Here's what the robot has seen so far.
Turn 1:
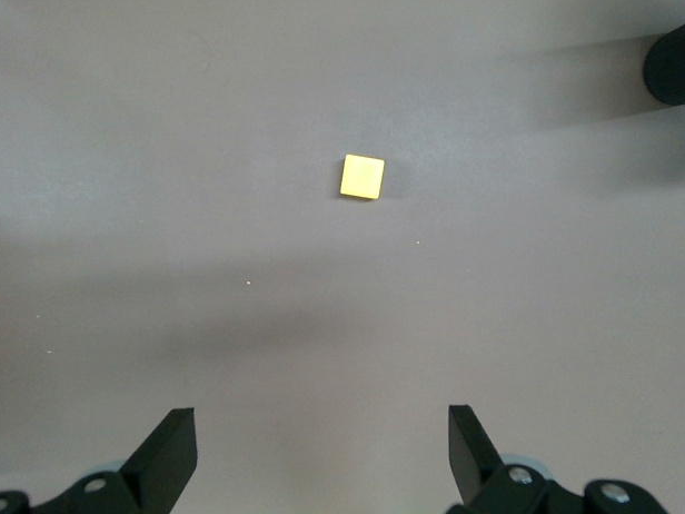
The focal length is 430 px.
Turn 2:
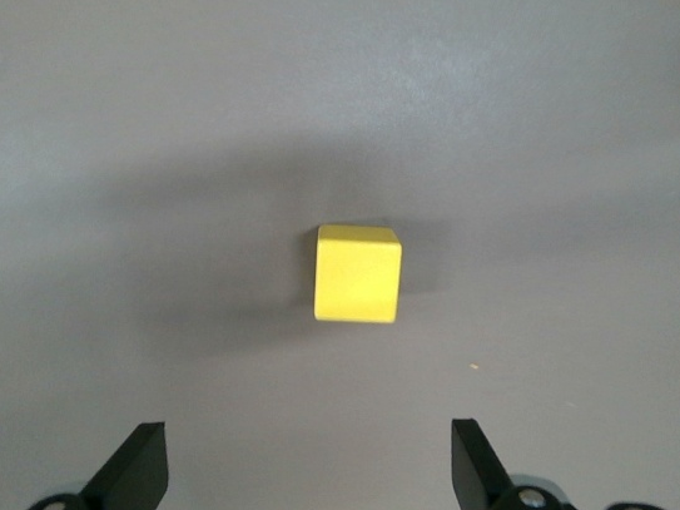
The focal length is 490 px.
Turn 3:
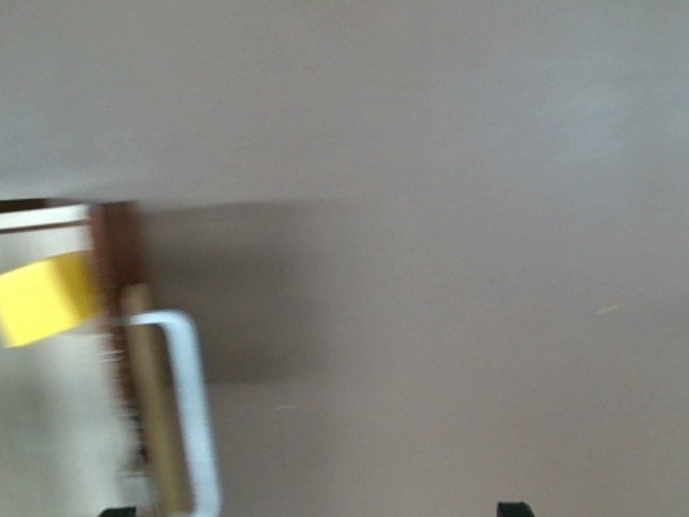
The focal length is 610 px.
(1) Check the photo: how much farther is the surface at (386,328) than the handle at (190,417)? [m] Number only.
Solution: 0.113
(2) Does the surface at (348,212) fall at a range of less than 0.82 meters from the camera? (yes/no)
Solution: Yes.
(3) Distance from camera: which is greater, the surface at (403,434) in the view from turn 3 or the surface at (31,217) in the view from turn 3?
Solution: surface at (403,434) in the view from turn 3
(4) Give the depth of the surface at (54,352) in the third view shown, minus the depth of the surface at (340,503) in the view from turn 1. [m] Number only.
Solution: -0.201
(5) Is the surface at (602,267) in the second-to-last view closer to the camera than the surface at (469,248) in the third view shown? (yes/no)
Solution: Yes.
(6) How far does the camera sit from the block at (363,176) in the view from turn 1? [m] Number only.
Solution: 0.537
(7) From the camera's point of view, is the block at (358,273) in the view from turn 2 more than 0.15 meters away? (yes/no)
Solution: Yes.
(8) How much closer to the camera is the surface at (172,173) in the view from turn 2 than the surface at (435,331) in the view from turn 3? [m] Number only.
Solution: 0.250
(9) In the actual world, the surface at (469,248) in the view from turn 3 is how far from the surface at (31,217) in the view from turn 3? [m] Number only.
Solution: 0.353
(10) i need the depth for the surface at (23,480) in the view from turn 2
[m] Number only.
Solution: 0.378
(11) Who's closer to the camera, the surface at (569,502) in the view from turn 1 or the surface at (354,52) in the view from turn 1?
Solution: surface at (569,502) in the view from turn 1
